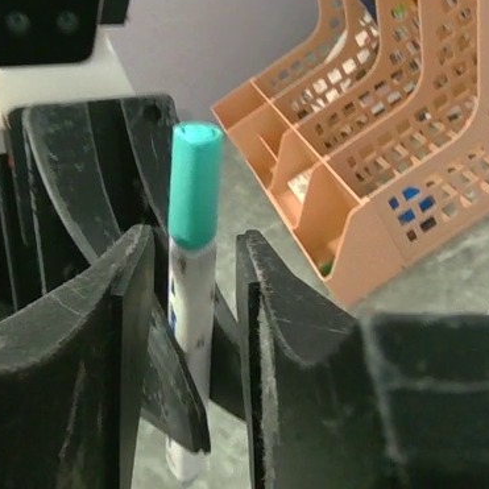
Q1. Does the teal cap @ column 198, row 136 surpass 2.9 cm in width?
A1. no

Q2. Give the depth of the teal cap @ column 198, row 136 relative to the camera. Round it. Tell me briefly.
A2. 14 cm, roughly.

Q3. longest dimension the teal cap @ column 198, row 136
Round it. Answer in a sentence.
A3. My estimate is 3 cm.

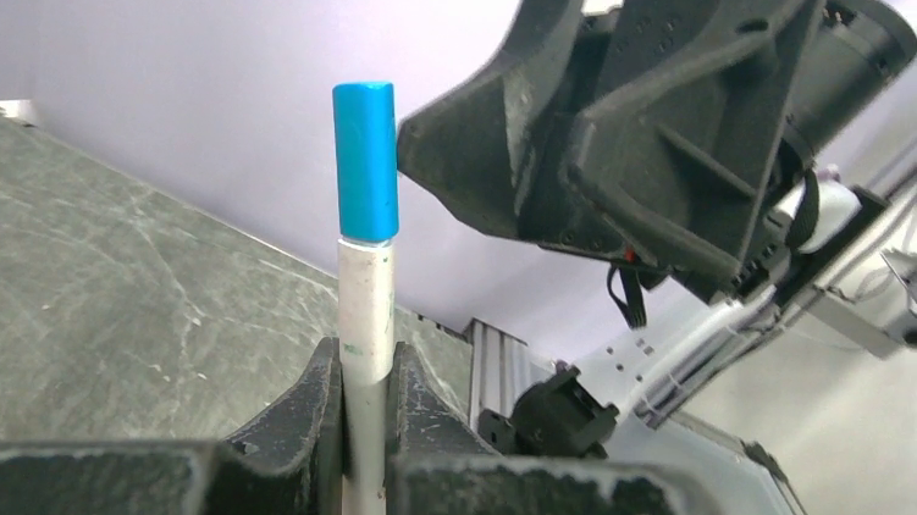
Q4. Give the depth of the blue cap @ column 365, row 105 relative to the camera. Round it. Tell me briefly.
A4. 10 cm, roughly.

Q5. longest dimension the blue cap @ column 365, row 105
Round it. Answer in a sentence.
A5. My estimate is 3 cm.

